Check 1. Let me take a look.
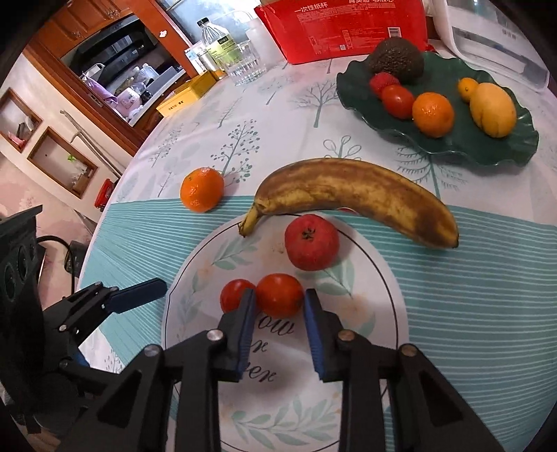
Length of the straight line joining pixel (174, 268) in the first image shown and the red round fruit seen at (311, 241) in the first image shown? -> 0.150 m
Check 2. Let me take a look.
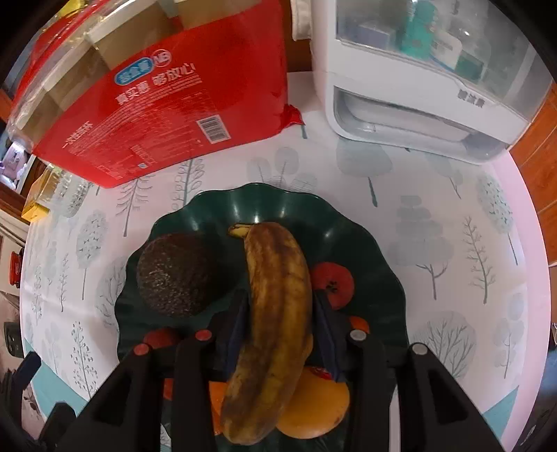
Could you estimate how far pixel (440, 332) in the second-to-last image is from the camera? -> 0.089 m
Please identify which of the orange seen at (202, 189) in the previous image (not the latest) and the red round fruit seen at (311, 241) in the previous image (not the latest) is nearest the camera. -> The red round fruit
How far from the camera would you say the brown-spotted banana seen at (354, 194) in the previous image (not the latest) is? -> 0.118 m
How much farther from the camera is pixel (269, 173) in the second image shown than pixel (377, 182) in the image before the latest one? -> 0.090 m
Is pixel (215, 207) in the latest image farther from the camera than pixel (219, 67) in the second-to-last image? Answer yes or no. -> No
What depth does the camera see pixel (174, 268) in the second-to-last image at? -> 0.198 m
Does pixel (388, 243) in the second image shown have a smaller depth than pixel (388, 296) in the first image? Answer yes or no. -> No
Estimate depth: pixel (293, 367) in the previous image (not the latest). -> 0.117 m
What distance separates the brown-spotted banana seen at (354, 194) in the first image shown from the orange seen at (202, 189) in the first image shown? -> 0.135 m
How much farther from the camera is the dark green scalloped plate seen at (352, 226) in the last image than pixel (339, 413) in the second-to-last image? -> 0.056 m
